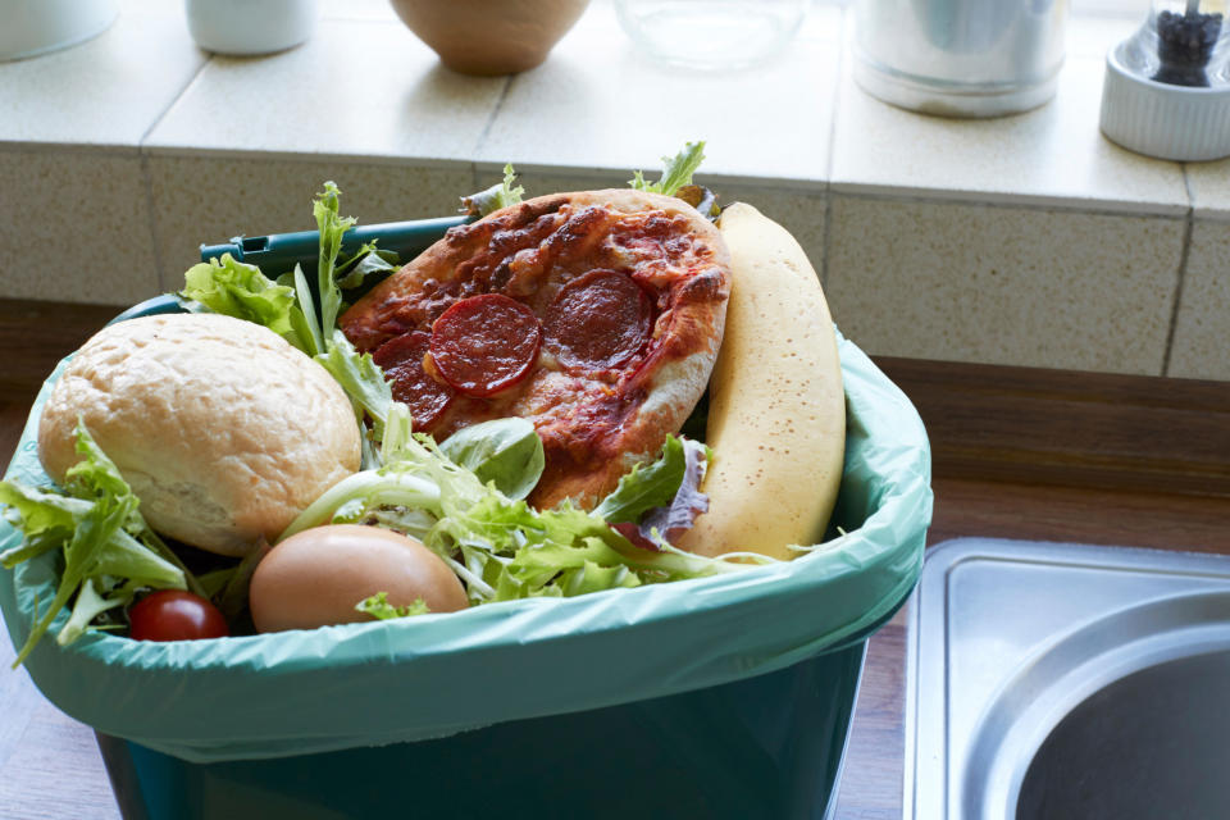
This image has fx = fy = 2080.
<question>How long is the brown egg at its longest point (mm)?</question>
<answer>~58 millimeters</answer>
<question>Kindly provide the distance between the pizza crust at column 533, row 277 and the ripe banana at column 770, row 400. In mm, please.</question>
<answer>~100 millimeters</answer>
<question>will need to grip the ripe banana, how wide is it
In mm, please.</question>
<answer>~43 millimeters</answer>
<question>The bread roll — how wide is it in reality (mm)?</question>
<answer>~68 millimeters</answer>
<question>For my lab report, what is the width of the pizza crust (mm)?</question>
<answer>~117 millimeters</answer>
